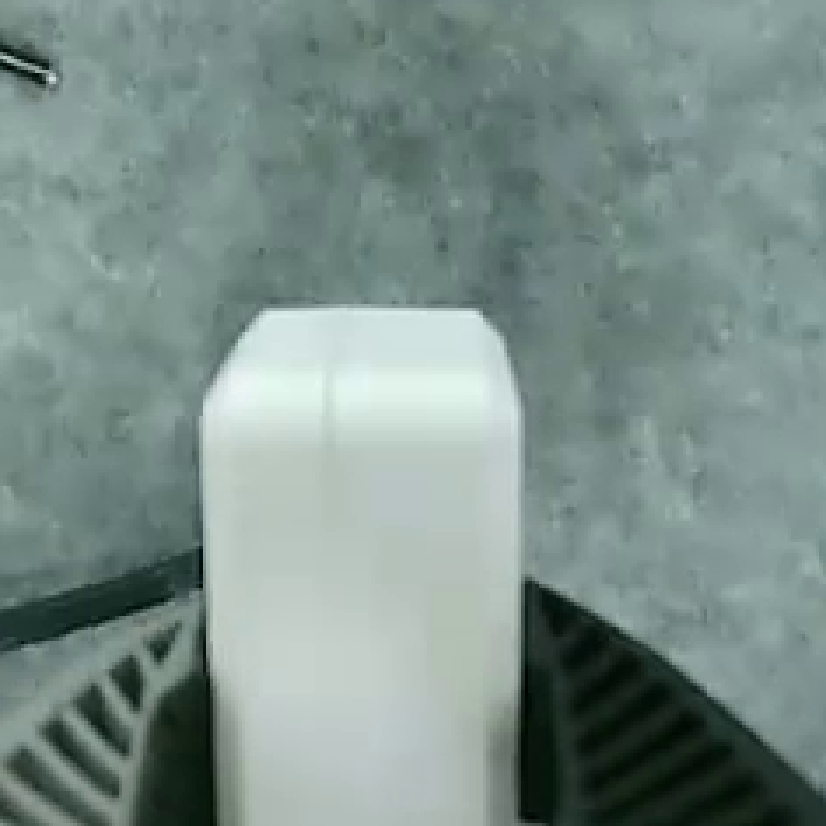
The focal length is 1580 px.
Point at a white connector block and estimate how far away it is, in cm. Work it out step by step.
Pixel: (362, 428)
Edges: (215, 691), (519, 691)
Size in pixels = 519 − 215 = 304 px
Real size ≈ 2.2 cm
Depth = focal length × real size / size in pixels = 1580 × 2.2 / 304 = 11.4 cm
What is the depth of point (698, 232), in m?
0.24
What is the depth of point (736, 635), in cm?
23.5
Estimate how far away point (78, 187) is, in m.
0.22
